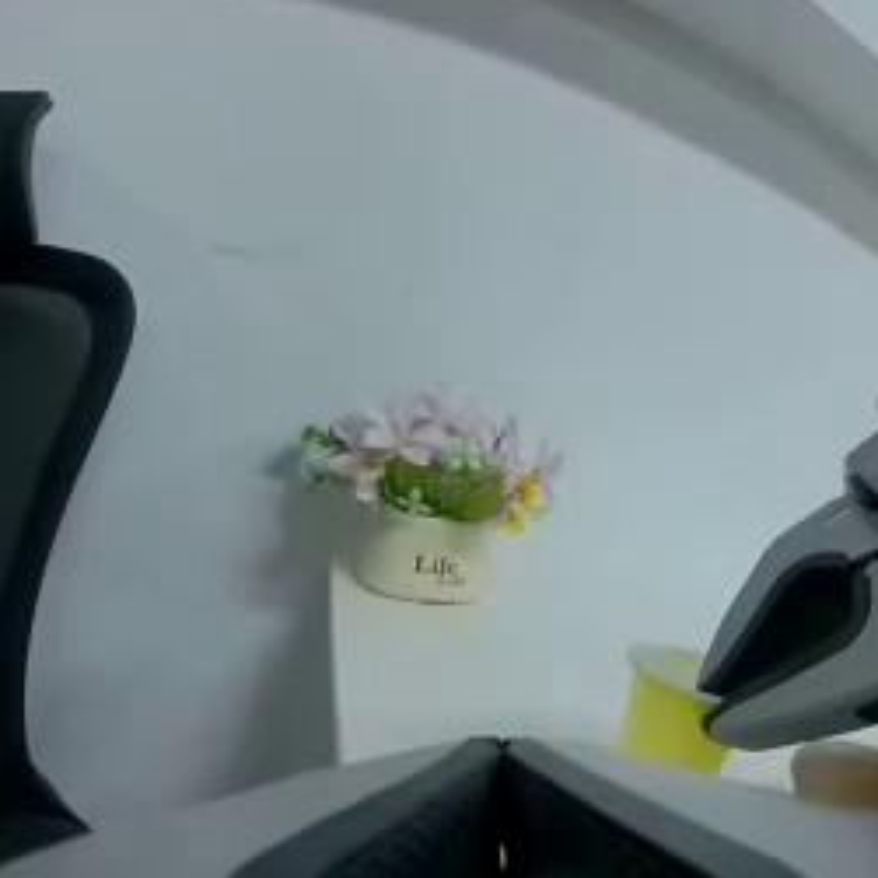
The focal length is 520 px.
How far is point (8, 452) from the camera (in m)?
0.332
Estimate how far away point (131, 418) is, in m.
0.457
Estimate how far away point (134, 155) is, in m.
0.400
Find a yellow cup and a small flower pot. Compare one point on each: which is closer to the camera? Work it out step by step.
Yellow cup: at (662, 725), depth: about 22.4 cm
Small flower pot: at (414, 557), depth: about 45.6 cm
Depths: 22.4 < 45.6
Answer: yellow cup
